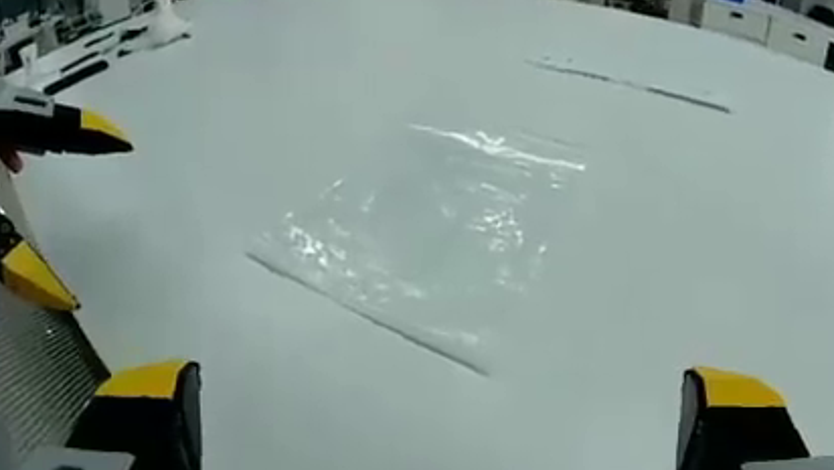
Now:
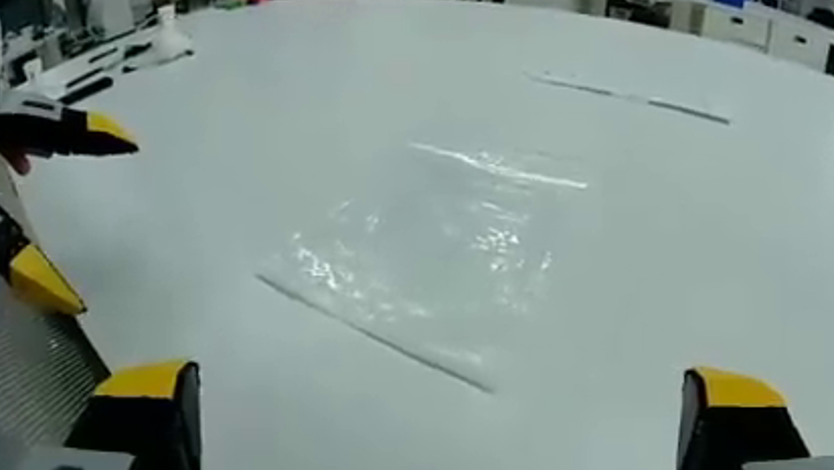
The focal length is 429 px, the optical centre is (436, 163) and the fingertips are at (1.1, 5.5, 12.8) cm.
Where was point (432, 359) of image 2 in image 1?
[426, 340]
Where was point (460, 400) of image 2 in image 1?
[455, 384]
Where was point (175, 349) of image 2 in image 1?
[168, 334]
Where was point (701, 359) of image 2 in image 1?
[700, 358]
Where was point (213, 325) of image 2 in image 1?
[207, 307]
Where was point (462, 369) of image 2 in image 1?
[457, 351]
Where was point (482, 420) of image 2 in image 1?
[478, 405]
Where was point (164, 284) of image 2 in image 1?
[158, 268]
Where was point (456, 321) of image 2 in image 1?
[452, 303]
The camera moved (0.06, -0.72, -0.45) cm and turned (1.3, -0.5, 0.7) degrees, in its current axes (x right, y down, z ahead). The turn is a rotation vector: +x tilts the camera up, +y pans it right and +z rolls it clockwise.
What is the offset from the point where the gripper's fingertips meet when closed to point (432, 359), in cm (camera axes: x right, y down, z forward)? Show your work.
Same point in image 1: (426, 340)
Lens distortion: small
Without the rotation = (426, 340) rotated by (-1.3, 0.5, -0.7) degrees = (432, 352)
Disparity in y = 352 - 359 = -7 px, too small to triangulate
Depth by eye ≈ 20.9 cm
Right of the camera ≈ -0.2 cm
Down from the camera ≈ 10.3 cm
From the fingertips = (right, down, depth) - fingertips = (-0.2, 10.3, 20.9) - (1.1, 5.5, 12.8) = (-1.3, 4.8, 8.1) cm
Between the fingers? no
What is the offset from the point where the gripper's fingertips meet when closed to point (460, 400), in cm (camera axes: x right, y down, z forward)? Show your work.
Same point in image 1: (455, 384)
Lens distortion: too large to triangulate
Depth by eye ≈ 18.7 cm
Right of the camera ≈ 1.2 cm
Down from the camera ≈ 11.6 cm
From the fingertips = (right, down, depth) - fingertips = (1.2, 11.6, 18.7) - (1.1, 5.5, 12.8) = (0.1, 6.1, 5.9) cm
Between the fingers? no
